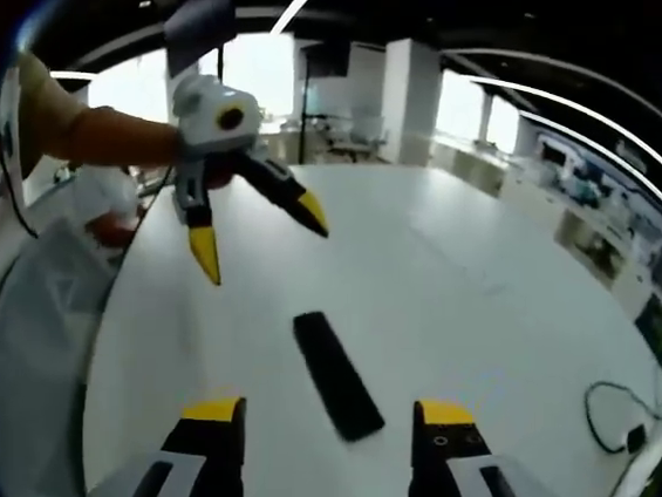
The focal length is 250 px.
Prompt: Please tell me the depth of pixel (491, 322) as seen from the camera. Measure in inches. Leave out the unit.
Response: 11.6

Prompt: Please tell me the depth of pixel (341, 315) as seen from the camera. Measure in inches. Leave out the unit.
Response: 11.6

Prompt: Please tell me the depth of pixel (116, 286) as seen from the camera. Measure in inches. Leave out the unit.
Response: 11.5

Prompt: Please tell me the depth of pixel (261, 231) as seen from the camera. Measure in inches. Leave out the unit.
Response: 17.8

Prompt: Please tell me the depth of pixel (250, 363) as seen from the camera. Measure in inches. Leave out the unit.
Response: 8.9

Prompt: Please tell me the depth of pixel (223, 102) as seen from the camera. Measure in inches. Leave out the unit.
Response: 6.9

